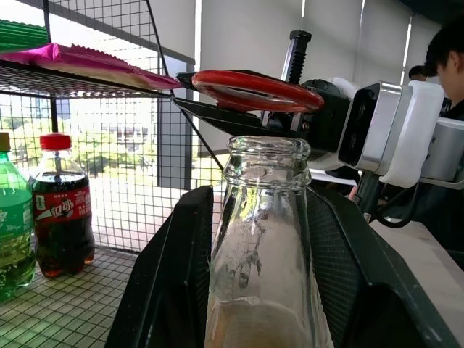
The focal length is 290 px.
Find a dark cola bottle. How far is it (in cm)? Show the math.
Position in the image: (61, 209)
Edges: (53, 133), (68, 271)
Size in the image = √((68 − 53)² + (271 − 133)²) = 139 px
Real size ≈ 15.4 cm
Depth = focal length × real size ÷ size in the image = 290 × 15.4 ÷ 139 = 32.1 cm
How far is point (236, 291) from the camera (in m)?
0.091
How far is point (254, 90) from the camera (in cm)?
12.4
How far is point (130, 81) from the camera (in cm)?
22.9
